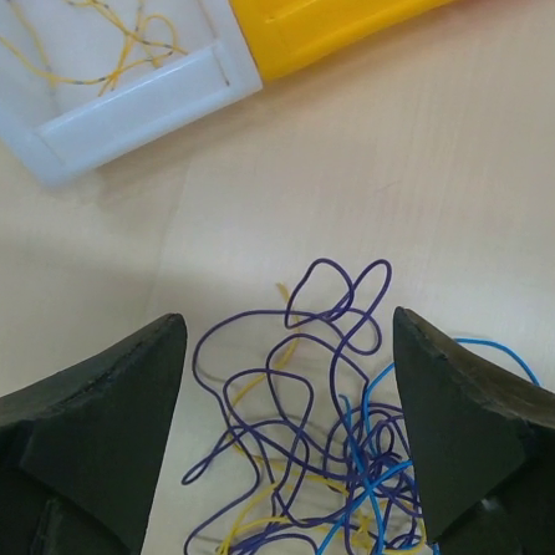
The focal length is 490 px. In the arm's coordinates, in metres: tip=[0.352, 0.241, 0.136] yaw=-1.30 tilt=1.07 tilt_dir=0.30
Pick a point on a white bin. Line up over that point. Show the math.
White bin: pixel (62, 128)
Where the gripper would land: (310, 336)
Gap right in the picture ≈ -0.110 m
Gap up in the picture ≈ 0.095 m
Picture right, in the arm's axes = (cos(yaw), sin(yaw)) = (cos(-1.30), sin(-1.30)) = (0.267, -0.964)
Picture up, in the arm's axes = (-sin(yaw), cos(yaw)) = (0.964, 0.267)
Move = gap right * picture right + gap up * picture up = -0.110 * (0.267, -0.964) + 0.095 * (0.964, 0.267) = (0.062, 0.131) m
Goal = tip + move = (0.352, 0.241) + (0.062, 0.131) = (0.414, 0.372) m
Distance to move = sqrt(0.062^2 + 0.131^2) = 0.145 m
Lined up before moving (within 0.02 m)? 0.145 >= 0.02, so no
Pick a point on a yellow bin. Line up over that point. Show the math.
Yellow bin: pixel (300, 8)
Where the gripper would land: (310, 336)
Gap right in the picture ≈ 0.001 m
Gap up in the picture ≈ 0.146 m
Picture right, in the arm's axes = (cos(yaw), sin(yaw)) = (cos(-1.30), sin(-1.30)) = (0.267, -0.964)
Picture up, in the arm's axes = (-sin(yaw), cos(yaw)) = (0.964, 0.267)
Move = gap right * picture right + gap up * picture up = 0.001 * (0.267, -0.964) + 0.146 * (0.964, 0.267) = (0.141, 0.038) m
Goal = tip + move = (0.352, 0.241) + (0.141, 0.038) = (0.493, 0.279) m
Distance to move = sqrt(0.141^2 + 0.038^2) = 0.146 m
Lined up before moving (within 0.02 m)? 0.146 >= 0.02, so no
